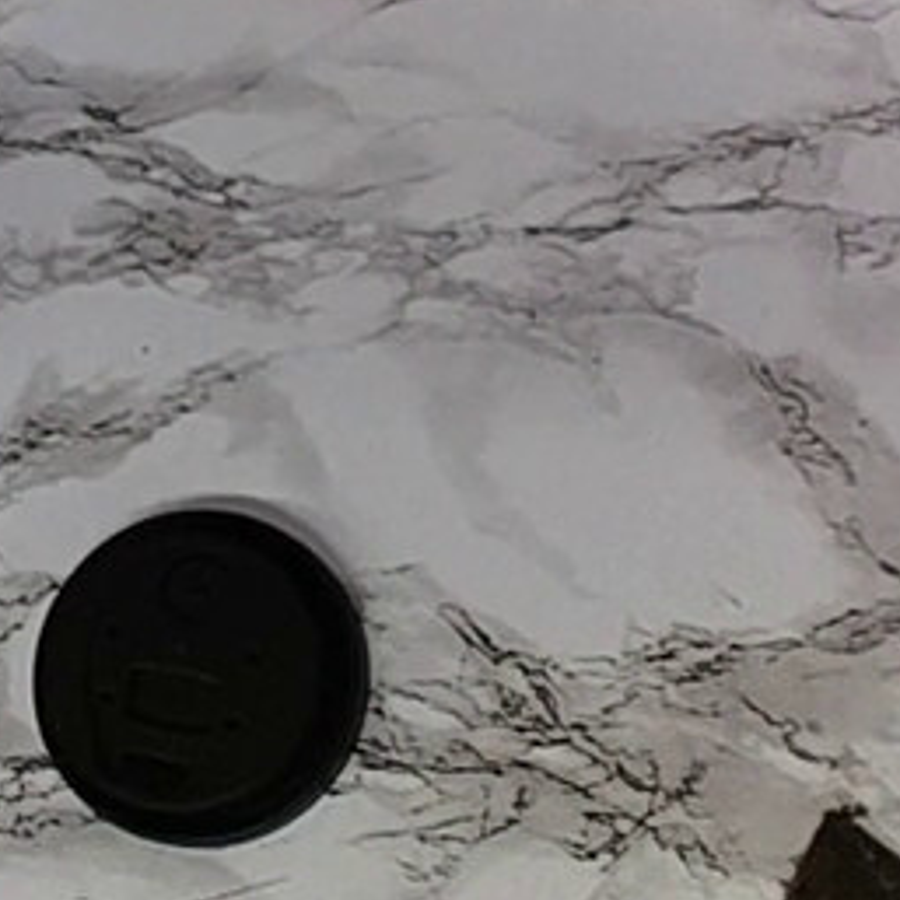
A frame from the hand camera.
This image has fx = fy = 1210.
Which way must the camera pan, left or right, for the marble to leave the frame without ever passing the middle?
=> Left.
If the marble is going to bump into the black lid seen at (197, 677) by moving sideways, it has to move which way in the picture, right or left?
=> Left.
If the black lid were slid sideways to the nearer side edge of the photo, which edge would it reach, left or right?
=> Left.
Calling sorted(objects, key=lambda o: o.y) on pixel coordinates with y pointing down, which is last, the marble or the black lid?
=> The black lid.
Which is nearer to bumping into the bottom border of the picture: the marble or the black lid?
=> The black lid.
